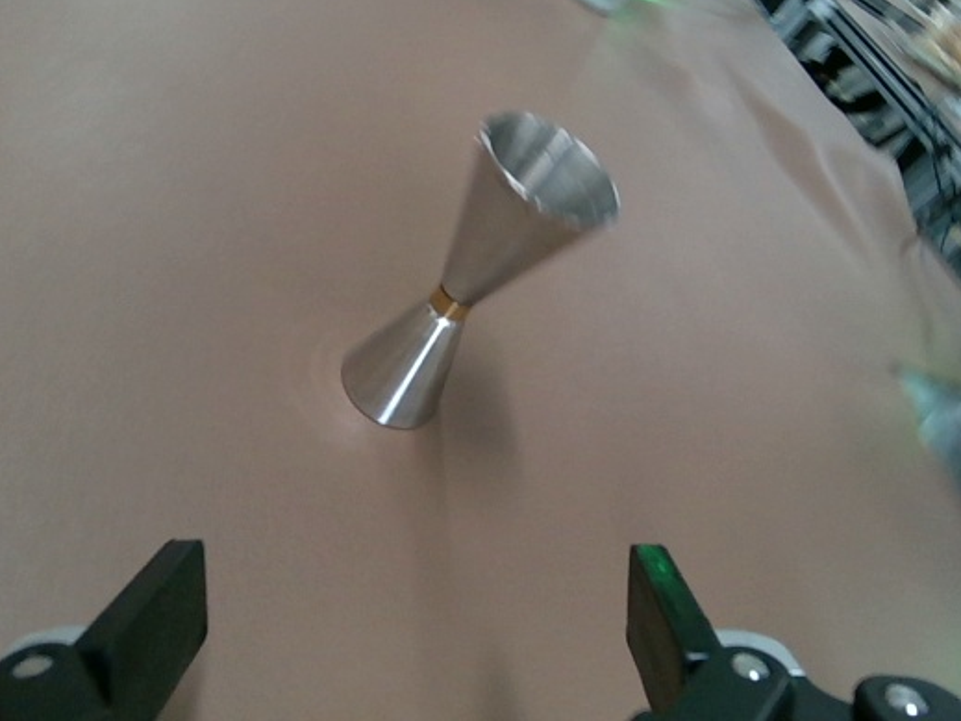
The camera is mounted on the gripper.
| the polished steel conical jigger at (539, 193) horizontal side vs hand | right |
| camera-to-polished steel conical jigger distance (centimetres) | 21.6 |
| vertical error from the tool axis to the polished steel conical jigger, wrist view (centimetres; positive means down) | -8.5 |
